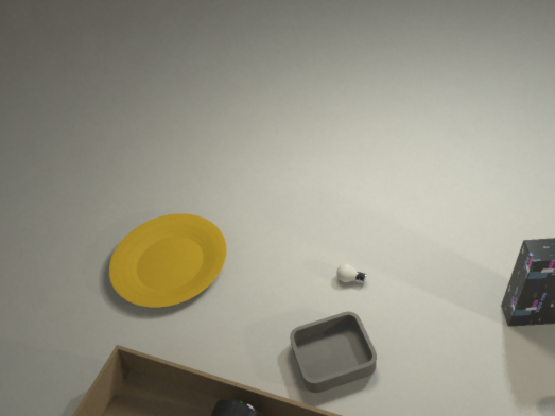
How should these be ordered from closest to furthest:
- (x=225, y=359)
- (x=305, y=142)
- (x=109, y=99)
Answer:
1. (x=225, y=359)
2. (x=305, y=142)
3. (x=109, y=99)

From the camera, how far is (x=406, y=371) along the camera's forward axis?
86.8cm

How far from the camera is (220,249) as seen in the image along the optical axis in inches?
42.04

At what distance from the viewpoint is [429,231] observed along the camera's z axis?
1.06 meters

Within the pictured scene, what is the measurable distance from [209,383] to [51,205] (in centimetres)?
64.1

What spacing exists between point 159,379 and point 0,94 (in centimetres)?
111.6

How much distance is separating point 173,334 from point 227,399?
217mm

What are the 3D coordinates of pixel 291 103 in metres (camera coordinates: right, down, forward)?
(0.036, -0.271, 1.411)

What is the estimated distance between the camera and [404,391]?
84.7 cm

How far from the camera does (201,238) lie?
110.7 cm

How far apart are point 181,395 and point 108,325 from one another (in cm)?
21.2

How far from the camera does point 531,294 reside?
2.746ft

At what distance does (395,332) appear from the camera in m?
0.92

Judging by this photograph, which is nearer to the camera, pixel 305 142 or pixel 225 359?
pixel 225 359

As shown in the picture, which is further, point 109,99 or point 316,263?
point 109,99

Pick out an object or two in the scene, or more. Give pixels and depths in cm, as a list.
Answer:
- bulb (349, 274): 98.0 cm
- tray (332, 351): 90.4 cm
- box (547, 280): 81.1 cm

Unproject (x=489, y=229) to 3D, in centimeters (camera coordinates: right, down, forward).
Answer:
(41.3, 4.2, 105.2)

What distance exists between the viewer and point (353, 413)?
83.1cm
